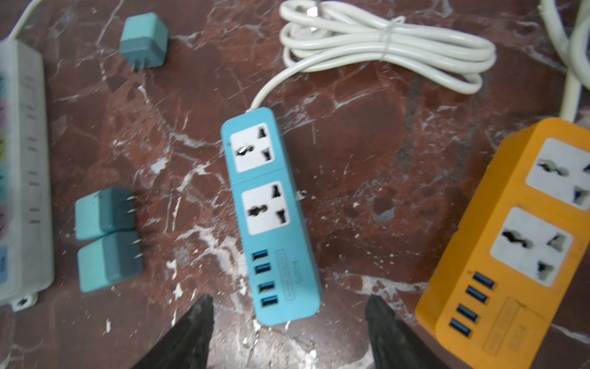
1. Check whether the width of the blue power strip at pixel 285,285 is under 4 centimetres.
No
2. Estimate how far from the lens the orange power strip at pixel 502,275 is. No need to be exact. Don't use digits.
Thirteen centimetres
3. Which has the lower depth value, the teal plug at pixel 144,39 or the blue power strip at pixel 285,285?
The blue power strip
